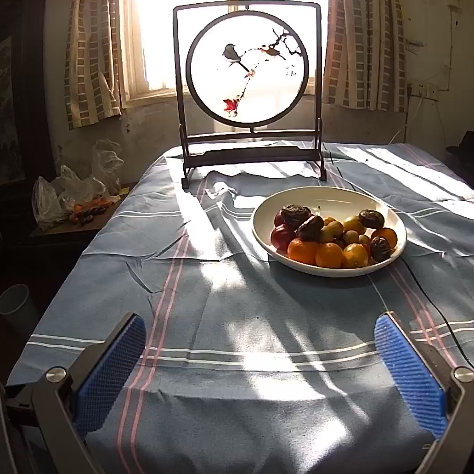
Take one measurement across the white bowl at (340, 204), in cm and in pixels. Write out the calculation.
True size ≈ 25.1 cm
Opposite edges: (251, 219), (405, 244)
Apparent size = sqrt((405 - 251)^2 + (244 - 219)^2) = 156 px
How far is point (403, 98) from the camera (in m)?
1.099
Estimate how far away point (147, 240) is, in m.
0.470
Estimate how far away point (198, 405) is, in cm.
22.1
